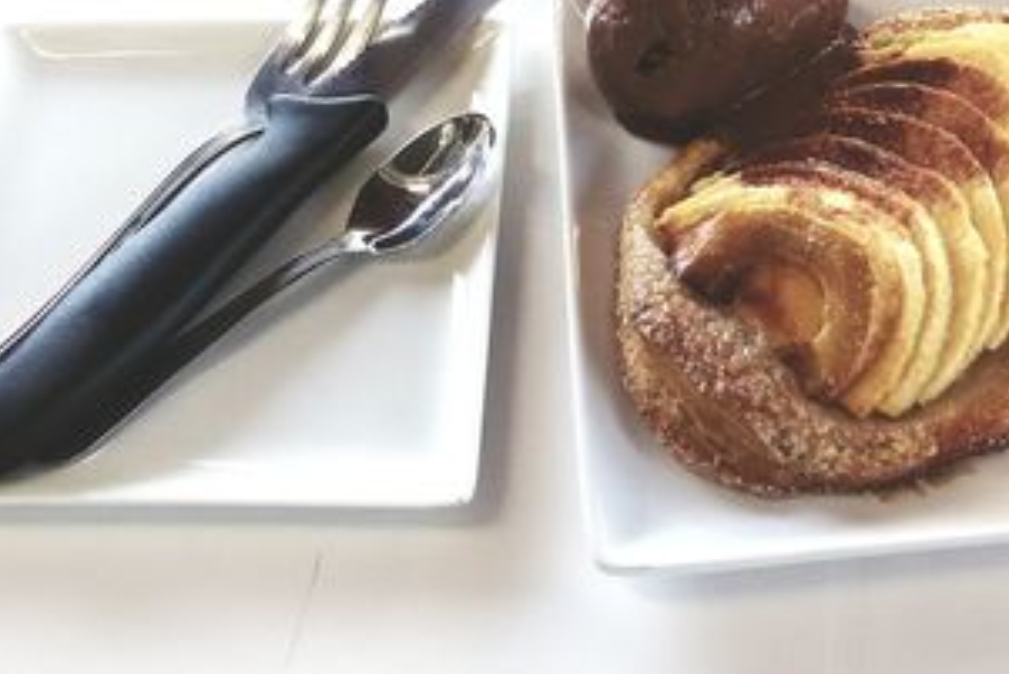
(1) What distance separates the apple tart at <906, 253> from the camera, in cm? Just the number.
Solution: 54.1
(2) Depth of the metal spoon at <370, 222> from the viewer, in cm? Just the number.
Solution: 59.2
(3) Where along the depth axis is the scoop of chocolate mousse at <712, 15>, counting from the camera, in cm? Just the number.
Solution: 58.9
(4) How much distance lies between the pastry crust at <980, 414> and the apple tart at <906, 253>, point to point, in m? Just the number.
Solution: 0.043
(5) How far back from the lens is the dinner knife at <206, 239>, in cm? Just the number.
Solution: 56.5
